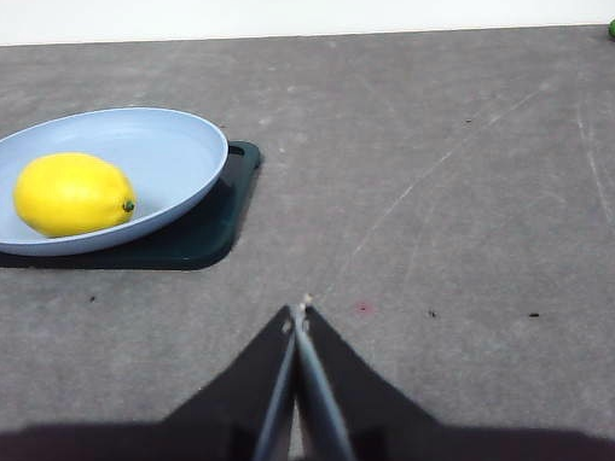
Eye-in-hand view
what depth is point [543, 344] at
Roughly is fine. Spell it out.
Answer:
Two hundred seventy-eight millimetres
what depth is the lemon at [74, 193] at
Roughly is fine. Spell it out.
Answer:
Three hundred twenty-three millimetres
what depth is the plate at [173, 156] at
Roughly is fine. Spell it out.
Answer:
Four hundred thirty-six millimetres
